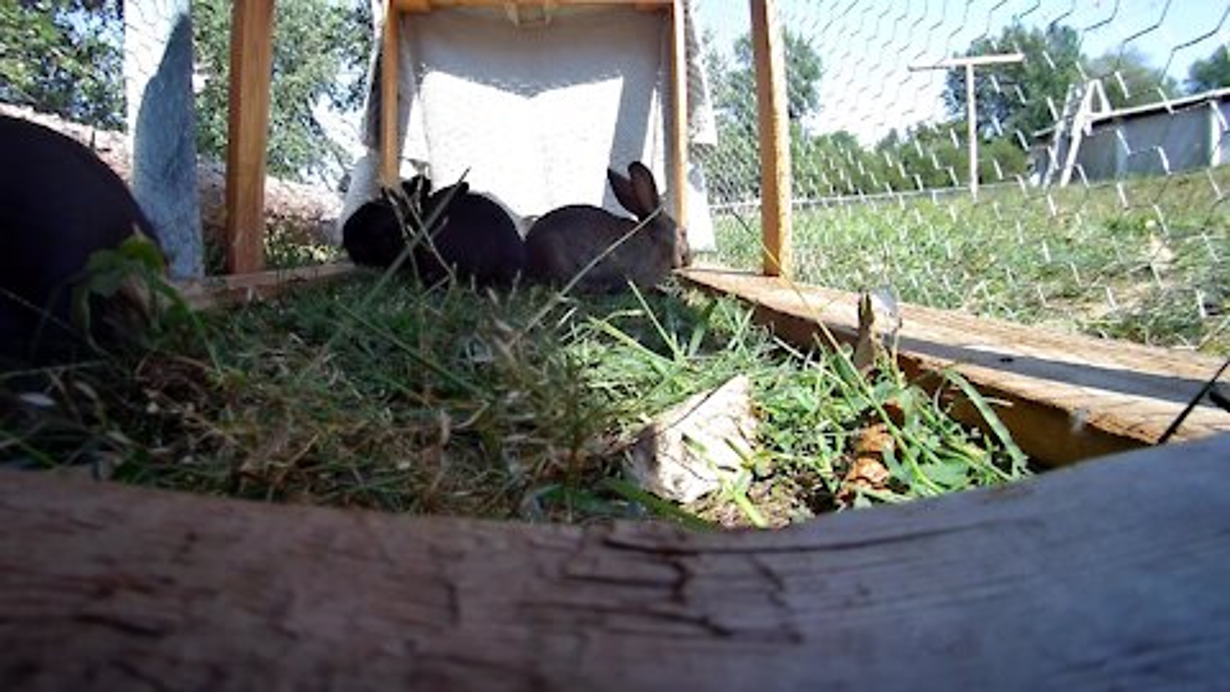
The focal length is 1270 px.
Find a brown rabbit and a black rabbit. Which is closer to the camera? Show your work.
Brown rabbit: pixel (603, 239), depth ≈ 260.4 cm
Black rabbit: pixel (447, 237), depth ≈ 229.6 cm
Compare the depths: 229.6 < 260.4
Answer: black rabbit
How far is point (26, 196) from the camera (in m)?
1.32
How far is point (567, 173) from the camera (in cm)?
344.0
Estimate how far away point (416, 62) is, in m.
3.30
